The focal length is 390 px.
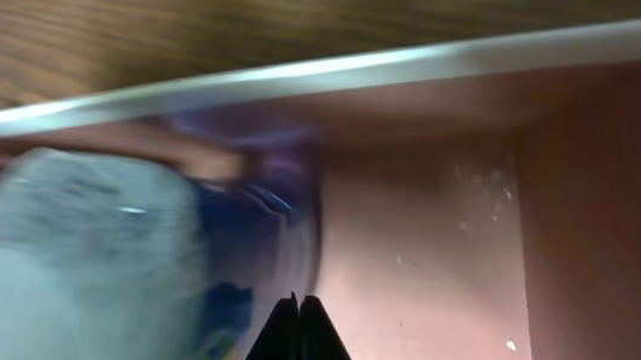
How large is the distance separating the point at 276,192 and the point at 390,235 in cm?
4.8

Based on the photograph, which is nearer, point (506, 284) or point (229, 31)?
point (506, 284)

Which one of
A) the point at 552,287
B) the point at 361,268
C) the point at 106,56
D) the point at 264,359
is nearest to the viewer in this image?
the point at 264,359

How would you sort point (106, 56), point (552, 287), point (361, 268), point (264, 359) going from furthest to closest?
point (106, 56) > point (361, 268) > point (552, 287) > point (264, 359)

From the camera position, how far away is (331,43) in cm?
15.7

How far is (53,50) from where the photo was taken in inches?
7.07

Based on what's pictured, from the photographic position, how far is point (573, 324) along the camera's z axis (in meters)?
0.11

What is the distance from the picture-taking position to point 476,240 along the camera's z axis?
14.4 centimetres

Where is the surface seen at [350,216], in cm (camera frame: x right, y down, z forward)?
(1.1, 1.4, 15.2)

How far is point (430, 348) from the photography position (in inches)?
5.75

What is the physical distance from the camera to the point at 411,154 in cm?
15.0

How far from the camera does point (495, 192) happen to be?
144mm

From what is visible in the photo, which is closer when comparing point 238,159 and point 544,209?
point 544,209

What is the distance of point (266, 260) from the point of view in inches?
6.11

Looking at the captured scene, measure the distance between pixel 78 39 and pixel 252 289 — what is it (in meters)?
0.14

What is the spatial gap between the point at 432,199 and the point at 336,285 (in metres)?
0.05

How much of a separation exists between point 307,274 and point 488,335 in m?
0.07

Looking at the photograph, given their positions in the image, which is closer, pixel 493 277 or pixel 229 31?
pixel 493 277

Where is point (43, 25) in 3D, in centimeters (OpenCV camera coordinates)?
(-13.5, -7.6, 18.1)

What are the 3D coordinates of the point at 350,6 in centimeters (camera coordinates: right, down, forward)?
(1.2, -6.9, 15.6)

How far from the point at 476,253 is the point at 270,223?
7.9cm

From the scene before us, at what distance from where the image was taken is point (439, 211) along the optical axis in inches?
5.79

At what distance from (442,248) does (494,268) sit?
0.063 ft
